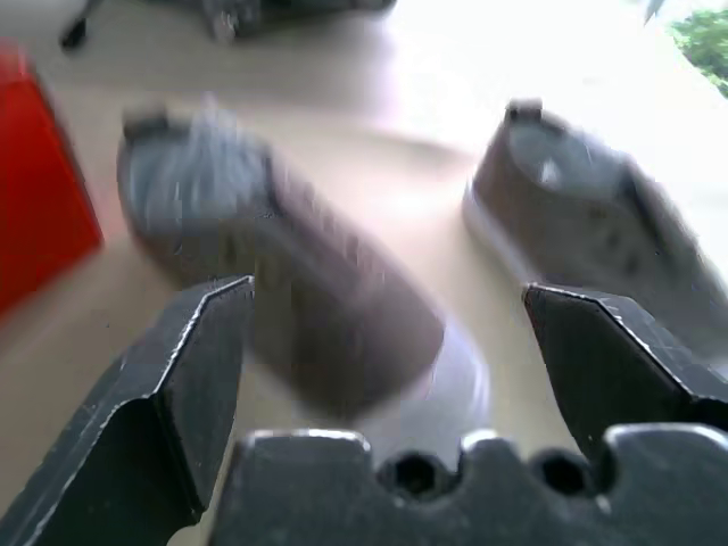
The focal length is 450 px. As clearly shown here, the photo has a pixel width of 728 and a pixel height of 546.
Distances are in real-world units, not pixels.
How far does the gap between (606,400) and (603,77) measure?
1.318ft

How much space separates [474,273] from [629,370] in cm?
13.3

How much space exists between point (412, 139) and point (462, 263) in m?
0.096

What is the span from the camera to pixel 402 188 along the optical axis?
0.231m

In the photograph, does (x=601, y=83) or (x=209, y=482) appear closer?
(x=209, y=482)

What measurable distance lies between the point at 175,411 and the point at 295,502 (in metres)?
0.023

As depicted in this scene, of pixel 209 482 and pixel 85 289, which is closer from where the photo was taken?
pixel 209 482

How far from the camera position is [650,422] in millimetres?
63

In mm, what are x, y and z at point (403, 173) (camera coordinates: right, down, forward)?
(24, -53, 240)

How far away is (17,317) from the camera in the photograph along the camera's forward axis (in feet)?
0.482

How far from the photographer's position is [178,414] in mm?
61

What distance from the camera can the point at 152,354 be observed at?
64 mm

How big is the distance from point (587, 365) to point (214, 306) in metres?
0.066

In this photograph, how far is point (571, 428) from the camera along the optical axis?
82mm

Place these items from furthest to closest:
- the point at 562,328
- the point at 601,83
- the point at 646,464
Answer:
the point at 601,83 → the point at 562,328 → the point at 646,464

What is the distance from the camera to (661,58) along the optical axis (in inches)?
17.14

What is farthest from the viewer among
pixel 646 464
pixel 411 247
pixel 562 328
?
pixel 411 247

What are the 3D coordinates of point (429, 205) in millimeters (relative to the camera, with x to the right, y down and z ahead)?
(36, -34, 227)

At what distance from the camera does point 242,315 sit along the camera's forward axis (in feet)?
0.305

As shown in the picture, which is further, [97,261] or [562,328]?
[97,261]

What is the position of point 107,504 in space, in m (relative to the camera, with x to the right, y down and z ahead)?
(-0.030, 0.028, 0.054)

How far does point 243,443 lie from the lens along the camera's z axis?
0.053 meters
